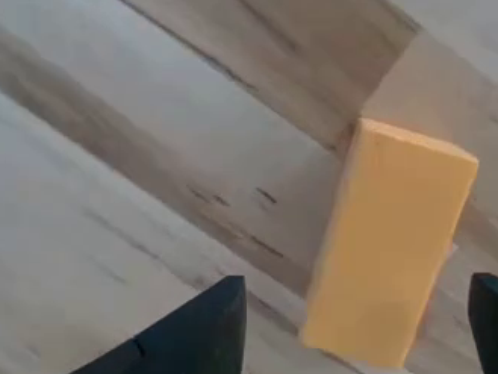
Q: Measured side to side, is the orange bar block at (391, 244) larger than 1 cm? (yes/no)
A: Yes
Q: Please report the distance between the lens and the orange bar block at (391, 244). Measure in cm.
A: Approximately 12.6 cm.
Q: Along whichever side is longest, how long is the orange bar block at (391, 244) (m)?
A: 0.063 m.
